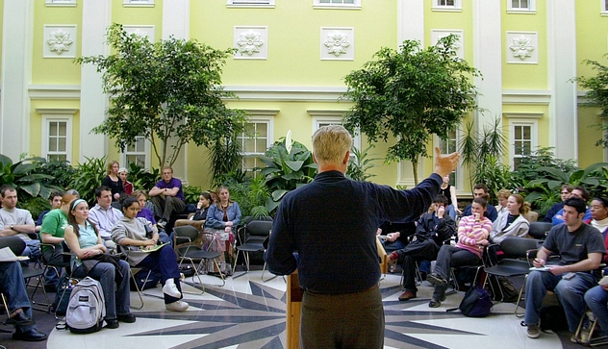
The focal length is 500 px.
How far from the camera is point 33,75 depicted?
1205 centimetres

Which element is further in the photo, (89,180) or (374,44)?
(374,44)

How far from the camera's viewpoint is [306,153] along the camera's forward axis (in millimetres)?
10579

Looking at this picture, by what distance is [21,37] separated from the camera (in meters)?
11.9

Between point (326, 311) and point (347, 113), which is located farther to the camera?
point (347, 113)

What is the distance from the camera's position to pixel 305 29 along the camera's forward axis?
1217 centimetres

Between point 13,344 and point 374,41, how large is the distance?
9918 millimetres

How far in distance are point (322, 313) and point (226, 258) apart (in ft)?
21.4

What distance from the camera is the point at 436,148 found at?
8.29ft

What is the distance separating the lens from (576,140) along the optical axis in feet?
40.0

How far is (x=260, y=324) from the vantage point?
5.45 meters

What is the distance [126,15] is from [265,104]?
390cm

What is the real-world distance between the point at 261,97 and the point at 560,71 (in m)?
7.29

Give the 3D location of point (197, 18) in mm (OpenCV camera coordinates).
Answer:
(-2541, -3725, 12030)

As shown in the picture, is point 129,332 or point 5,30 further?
point 5,30

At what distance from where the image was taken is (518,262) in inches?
242

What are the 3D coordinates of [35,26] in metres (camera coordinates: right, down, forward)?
(-6.45, -3.55, 12.06)

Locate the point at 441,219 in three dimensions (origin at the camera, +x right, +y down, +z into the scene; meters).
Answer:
(1.91, 0.63, 7.01)

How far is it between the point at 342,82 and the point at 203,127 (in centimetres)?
379

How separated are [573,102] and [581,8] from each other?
8.09 feet

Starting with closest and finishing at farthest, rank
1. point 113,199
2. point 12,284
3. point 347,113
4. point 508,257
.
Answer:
point 12,284, point 508,257, point 113,199, point 347,113

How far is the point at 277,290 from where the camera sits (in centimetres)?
703

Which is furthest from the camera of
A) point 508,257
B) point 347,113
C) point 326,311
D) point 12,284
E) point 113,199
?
point 347,113
